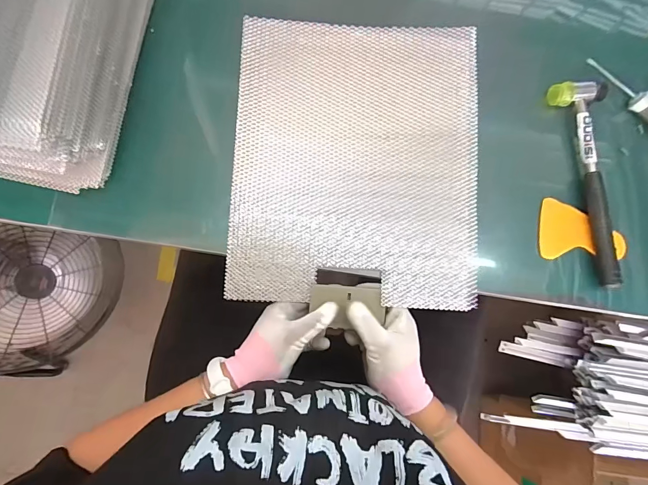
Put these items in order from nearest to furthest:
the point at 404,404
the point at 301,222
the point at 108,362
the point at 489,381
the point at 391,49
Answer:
the point at 404,404
the point at 301,222
the point at 391,49
the point at 108,362
the point at 489,381

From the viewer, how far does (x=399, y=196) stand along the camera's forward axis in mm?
441

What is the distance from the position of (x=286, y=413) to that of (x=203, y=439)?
0.07m

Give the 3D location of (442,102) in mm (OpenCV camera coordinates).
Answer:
(136, -161, 461)

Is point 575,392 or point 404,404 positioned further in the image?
point 575,392

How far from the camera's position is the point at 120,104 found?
1.327 feet

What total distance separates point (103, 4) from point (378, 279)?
1.269 feet

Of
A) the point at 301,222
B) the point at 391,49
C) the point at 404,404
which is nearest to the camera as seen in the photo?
the point at 404,404

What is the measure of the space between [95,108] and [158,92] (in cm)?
34.3

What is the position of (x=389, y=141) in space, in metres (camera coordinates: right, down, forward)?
(0.074, -0.115, 0.450)

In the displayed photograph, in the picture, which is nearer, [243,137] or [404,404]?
[404,404]

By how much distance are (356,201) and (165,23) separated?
47.6cm

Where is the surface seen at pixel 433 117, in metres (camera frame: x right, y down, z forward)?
(0.125, -0.143, 0.457)

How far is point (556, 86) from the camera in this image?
18.93 inches

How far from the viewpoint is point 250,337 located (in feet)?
1.30

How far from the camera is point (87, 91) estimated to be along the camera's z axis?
1.134ft

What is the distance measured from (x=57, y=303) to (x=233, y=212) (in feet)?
2.29

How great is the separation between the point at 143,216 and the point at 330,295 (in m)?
0.47

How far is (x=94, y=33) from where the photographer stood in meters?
0.35

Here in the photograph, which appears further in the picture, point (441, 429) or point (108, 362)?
point (108, 362)

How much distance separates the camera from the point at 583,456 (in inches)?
26.84

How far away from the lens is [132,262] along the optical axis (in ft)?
3.19

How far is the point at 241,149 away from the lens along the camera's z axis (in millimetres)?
426
